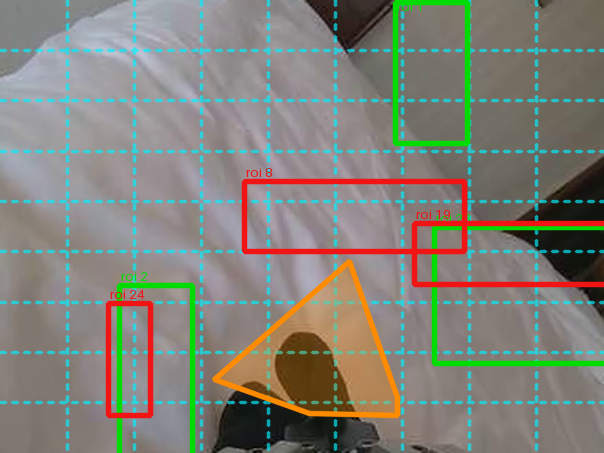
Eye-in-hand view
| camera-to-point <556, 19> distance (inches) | 133.9 |
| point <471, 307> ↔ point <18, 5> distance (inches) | 25.5 |
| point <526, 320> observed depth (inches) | 39.4 |
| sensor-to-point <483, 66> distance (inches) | 137.8 |
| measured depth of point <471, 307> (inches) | 29.0 |
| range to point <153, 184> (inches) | 12.3 |
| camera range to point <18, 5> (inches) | 29.8 |
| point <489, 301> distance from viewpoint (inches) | 34.4 |
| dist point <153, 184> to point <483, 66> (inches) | 136.4 |
